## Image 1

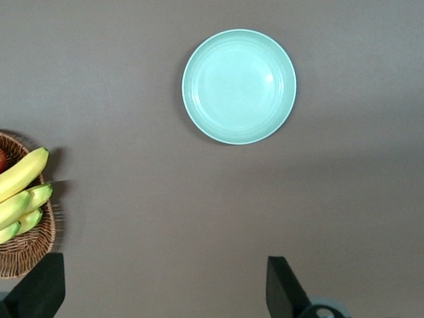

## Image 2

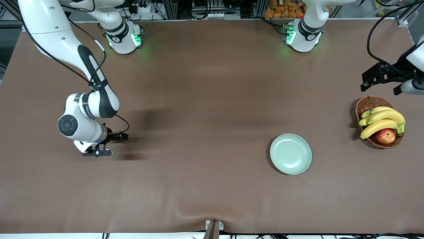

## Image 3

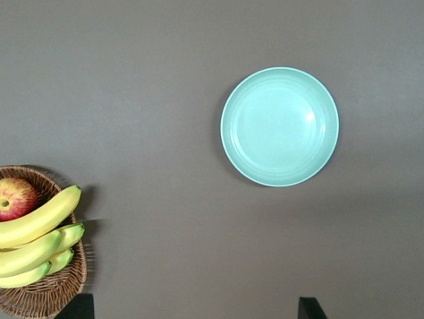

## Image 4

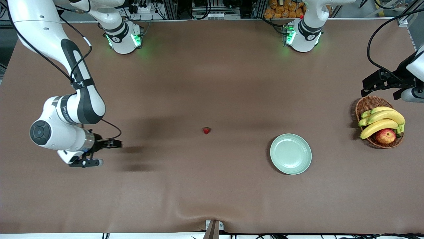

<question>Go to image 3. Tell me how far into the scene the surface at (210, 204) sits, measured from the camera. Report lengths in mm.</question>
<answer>620 mm</answer>
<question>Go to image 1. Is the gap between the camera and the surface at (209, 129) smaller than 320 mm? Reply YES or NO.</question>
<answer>NO</answer>
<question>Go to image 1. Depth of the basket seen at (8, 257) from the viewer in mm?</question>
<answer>632 mm</answer>
